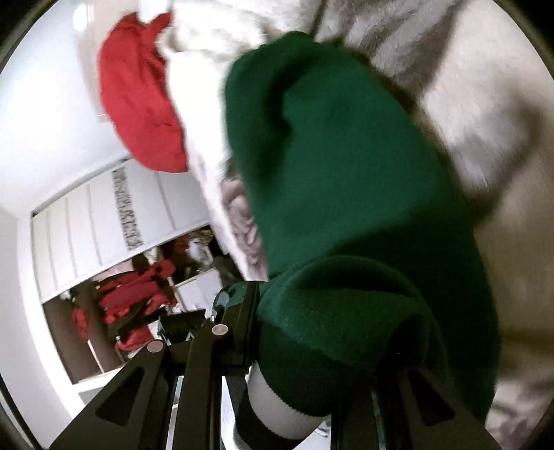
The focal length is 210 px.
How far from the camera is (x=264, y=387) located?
6.6 cm

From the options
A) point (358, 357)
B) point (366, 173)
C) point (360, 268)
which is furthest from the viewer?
point (366, 173)

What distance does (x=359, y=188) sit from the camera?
0.110 meters

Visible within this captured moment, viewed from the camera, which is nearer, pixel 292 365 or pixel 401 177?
pixel 292 365

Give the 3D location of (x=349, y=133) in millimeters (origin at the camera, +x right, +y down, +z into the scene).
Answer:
(40, -59, 107)

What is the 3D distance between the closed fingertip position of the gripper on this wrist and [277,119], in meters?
0.122

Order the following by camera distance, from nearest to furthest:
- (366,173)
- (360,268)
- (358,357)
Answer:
1. (358,357)
2. (360,268)
3. (366,173)

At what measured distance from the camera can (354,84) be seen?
97 millimetres

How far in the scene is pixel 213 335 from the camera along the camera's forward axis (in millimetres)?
75

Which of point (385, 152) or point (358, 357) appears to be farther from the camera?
point (385, 152)

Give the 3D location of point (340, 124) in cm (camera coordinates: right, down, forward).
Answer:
(3.6, -6.5, 10.9)

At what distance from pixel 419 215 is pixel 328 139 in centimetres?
6.9

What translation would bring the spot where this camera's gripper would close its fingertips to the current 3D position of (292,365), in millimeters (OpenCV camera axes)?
(3, 8, -65)

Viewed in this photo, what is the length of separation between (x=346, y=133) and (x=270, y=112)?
0.062m

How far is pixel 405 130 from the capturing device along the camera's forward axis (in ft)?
0.292

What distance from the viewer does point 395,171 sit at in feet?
0.314

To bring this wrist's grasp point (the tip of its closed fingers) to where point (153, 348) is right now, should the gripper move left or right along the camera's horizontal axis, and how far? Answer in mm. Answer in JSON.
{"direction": "left", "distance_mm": 51}

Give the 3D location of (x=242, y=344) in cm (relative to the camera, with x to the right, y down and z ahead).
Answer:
(-1.5, 4.3, 7.5)

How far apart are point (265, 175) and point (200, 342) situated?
0.125m

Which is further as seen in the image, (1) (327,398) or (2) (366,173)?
(2) (366,173)

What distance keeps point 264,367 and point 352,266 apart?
0.167 ft

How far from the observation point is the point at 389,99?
89 millimetres

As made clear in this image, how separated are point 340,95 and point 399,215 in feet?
0.256

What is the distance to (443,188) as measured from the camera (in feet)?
0.279

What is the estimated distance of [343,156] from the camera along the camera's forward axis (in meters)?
0.113

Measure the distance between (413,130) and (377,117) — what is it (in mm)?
21
